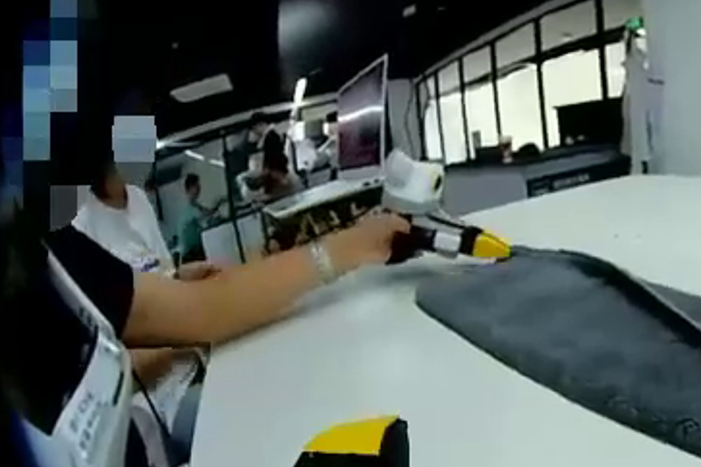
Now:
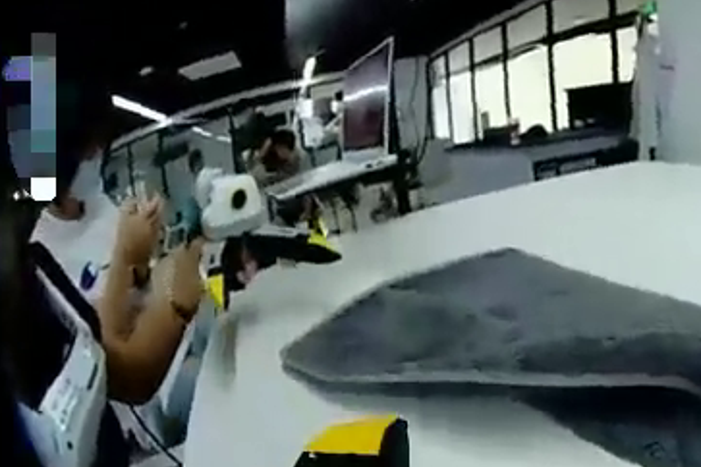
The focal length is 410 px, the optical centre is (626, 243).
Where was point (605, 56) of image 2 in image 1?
[593, 73]
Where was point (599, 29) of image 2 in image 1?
[587, 46]
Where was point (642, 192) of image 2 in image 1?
[644, 203]
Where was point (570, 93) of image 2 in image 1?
[560, 111]
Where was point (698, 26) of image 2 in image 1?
[686, 39]
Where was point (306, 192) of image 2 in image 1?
[302, 210]
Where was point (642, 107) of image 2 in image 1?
[632, 121]
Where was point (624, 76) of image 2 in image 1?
[614, 91]
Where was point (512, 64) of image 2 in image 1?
[502, 83]
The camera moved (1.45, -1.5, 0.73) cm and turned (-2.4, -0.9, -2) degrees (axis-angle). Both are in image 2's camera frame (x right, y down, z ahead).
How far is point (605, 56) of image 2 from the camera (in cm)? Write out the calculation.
Match in image 1: (593, 73)
Lens distortion: too large to triangulate
Estimated depth ~ 401.6 cm
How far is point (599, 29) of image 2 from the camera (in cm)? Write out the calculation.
Match in image 1: (587, 46)
Lens distortion: too large to triangulate
Estimated depth ~ 395.8 cm
